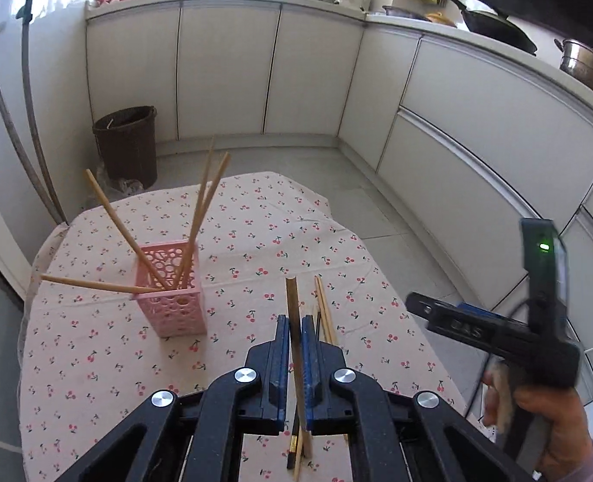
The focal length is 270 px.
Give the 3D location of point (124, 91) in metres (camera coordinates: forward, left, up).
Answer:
(0.812, 0.714, 0.640)

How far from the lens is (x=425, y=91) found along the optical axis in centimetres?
74.6

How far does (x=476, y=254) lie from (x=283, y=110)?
40.03 inches

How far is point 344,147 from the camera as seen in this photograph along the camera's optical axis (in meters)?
1.352

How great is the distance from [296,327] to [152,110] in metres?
1.044

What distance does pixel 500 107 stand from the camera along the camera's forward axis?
49.7 cm

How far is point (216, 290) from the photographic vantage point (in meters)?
0.366

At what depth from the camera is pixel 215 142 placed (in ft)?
3.849

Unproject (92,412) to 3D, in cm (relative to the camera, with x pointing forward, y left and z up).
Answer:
(19.9, 25.0, -20.2)

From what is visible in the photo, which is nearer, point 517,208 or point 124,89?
point 517,208

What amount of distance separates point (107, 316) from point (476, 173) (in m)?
0.918

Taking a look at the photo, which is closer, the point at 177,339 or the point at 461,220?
the point at 177,339

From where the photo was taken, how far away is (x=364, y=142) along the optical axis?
1.145 metres

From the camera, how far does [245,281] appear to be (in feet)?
1.264

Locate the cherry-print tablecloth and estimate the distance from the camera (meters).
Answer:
[254,252], 0.419 meters

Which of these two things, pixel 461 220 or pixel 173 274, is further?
pixel 461 220

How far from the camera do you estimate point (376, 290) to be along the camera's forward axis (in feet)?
1.348

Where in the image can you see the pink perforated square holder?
[174, 309]

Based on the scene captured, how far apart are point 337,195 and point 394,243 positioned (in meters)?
0.315
